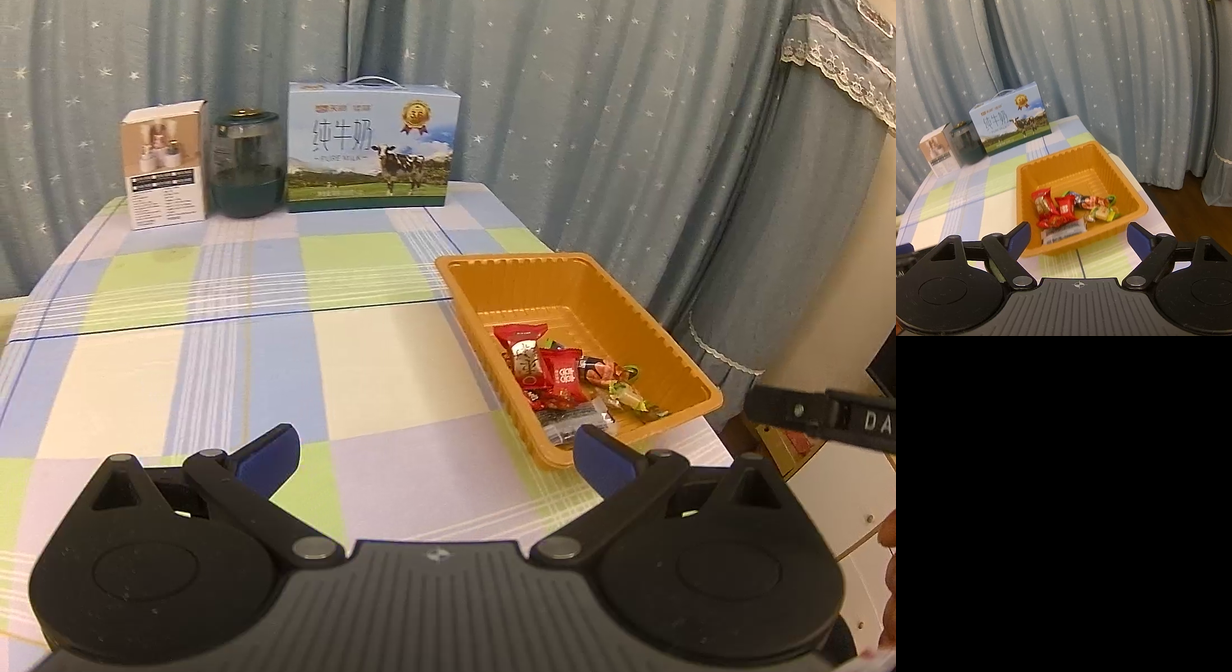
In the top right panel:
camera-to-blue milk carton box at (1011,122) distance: 70 centimetres
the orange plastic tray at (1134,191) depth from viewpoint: 31 centimetres
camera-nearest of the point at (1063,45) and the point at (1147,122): the point at (1063,45)
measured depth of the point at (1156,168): 126 centimetres
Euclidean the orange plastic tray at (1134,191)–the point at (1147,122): 95 centimetres
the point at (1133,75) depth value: 93 centimetres
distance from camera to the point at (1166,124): 104 centimetres
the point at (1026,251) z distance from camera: 28 centimetres
